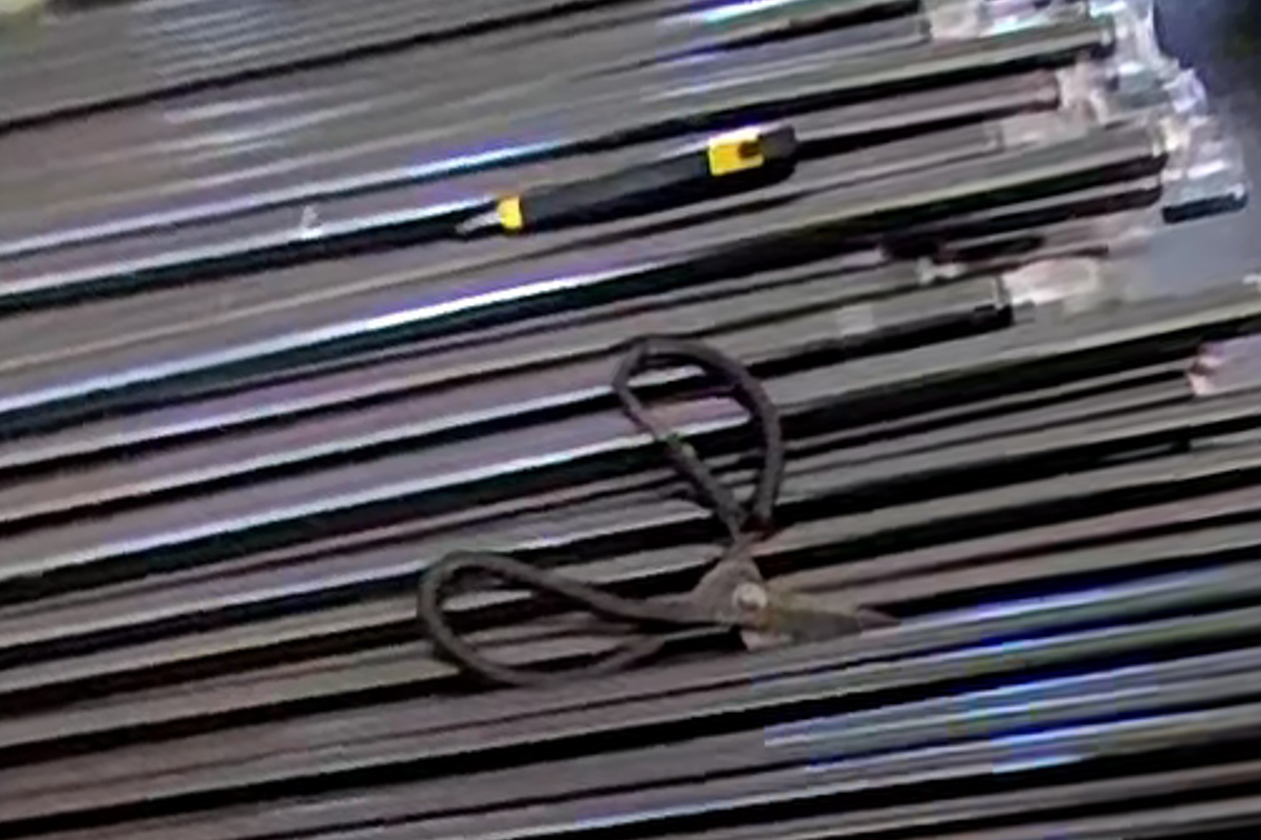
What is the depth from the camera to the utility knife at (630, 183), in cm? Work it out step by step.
Edges: (455, 229), (799, 143)
Real size parallel to the image plane ≈ 15.9 cm
Size in the image = √((799 − 455)² + (229 − 143)²) = 355 px
Focal length ≈ 1600 px
Distance from the camera = focal length × real size / size in the image = 1600 × 15.9 / 355 = 71.7 cm
